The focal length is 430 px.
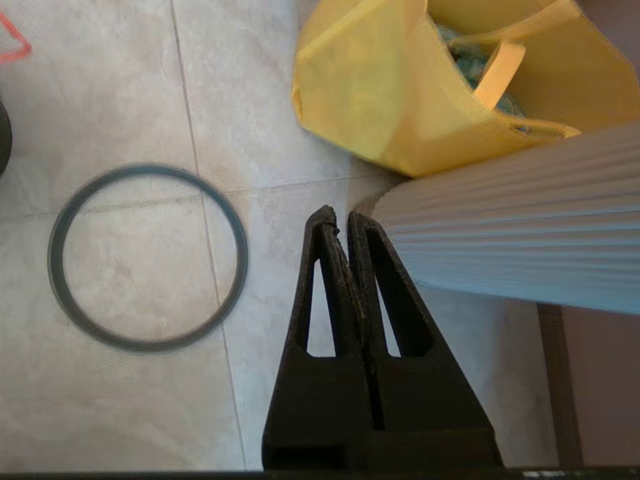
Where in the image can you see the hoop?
(147, 168)

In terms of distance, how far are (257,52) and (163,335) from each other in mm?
435

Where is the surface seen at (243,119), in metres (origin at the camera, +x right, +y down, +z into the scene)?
(-0.114, -0.178, 0.634)

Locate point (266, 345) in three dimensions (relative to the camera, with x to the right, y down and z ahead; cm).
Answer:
(-8.1, 15.8, 64.0)

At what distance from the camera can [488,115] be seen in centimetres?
38.4

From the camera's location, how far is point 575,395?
76.6 centimetres

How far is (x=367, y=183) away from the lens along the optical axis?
69.9 cm

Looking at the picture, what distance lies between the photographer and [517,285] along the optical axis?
411mm

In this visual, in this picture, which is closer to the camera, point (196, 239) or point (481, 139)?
point (481, 139)

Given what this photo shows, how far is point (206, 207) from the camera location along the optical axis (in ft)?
2.019

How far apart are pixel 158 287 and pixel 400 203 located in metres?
0.347

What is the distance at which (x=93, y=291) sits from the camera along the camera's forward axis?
56.5cm

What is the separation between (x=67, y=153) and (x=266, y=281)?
1.051 feet

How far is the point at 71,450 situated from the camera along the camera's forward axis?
1.800 feet

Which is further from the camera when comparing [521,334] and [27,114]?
[521,334]

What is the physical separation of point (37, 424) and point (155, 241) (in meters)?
0.275

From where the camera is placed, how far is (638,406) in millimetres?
662

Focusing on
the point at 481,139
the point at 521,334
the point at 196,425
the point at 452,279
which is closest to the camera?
the point at 481,139
